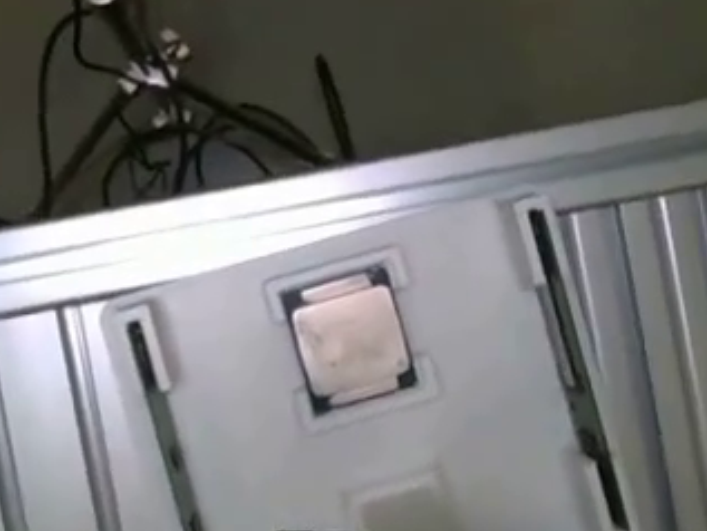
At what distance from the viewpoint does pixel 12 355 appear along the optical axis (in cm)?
36.5

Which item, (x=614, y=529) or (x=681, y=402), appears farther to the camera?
(x=681, y=402)

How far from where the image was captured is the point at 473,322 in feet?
1.25

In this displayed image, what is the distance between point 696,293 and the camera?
40.5 centimetres

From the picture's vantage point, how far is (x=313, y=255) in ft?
1.22

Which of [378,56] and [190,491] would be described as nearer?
[190,491]

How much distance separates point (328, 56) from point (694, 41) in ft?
1.73

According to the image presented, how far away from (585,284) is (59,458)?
24.1cm

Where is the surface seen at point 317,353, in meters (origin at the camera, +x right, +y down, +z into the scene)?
(-0.015, 0.036, 0.360)

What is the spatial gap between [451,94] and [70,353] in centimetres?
95.9

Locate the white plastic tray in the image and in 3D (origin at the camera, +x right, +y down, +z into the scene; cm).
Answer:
(476, 353), at (5.1, 3.7, 38.3)

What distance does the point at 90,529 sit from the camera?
0.37m

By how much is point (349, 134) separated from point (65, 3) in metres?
0.44

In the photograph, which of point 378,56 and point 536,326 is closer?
point 536,326

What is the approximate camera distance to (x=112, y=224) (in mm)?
369

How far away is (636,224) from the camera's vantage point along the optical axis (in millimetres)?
400

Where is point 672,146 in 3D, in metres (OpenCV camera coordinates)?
(0.139, -0.053, 0.401)

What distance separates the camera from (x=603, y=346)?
1.311ft
